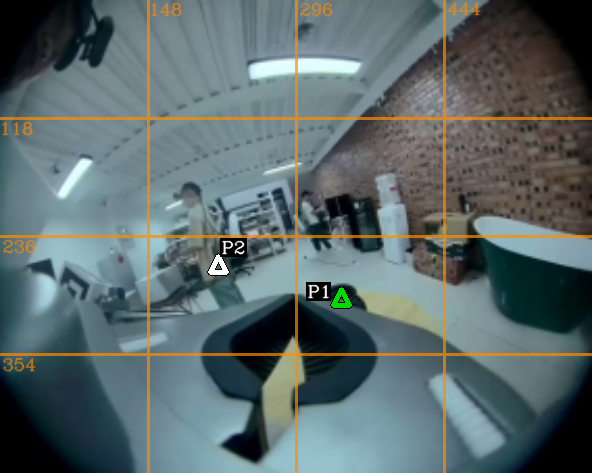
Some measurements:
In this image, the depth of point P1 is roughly 34 cm.
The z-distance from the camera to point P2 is 119 cm.
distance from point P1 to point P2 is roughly 117 cm
